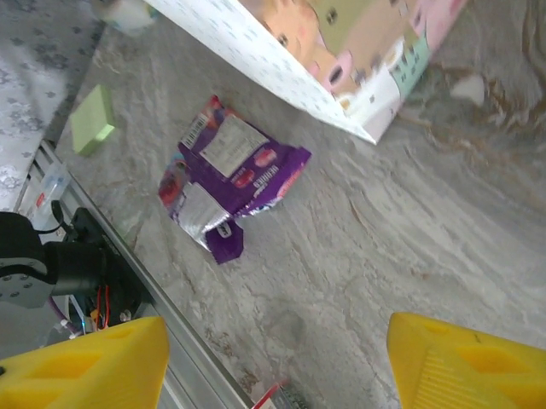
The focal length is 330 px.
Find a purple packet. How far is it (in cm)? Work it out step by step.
Pixel: (230, 172)
Edges: (189, 233), (258, 129)
Size in the image = sqrt((258 - 189)^2 + (233 - 129)^2) = 125 px
Actual size: about 10.6 cm
Depth = focal length * actual size / size in the image = 330 * 10.6 / 125 = 28.0 cm
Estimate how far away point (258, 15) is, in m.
0.117
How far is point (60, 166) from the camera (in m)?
0.517
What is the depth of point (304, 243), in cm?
27.2
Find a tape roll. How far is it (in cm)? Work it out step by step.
Pixel: (130, 16)
Edges: (99, 18), (157, 18)
Size in the image = 157 - 99 = 58 px
Actual size: about 7.5 cm
Depth = focal length * actual size / size in the image = 330 * 7.5 / 58 = 42.7 cm
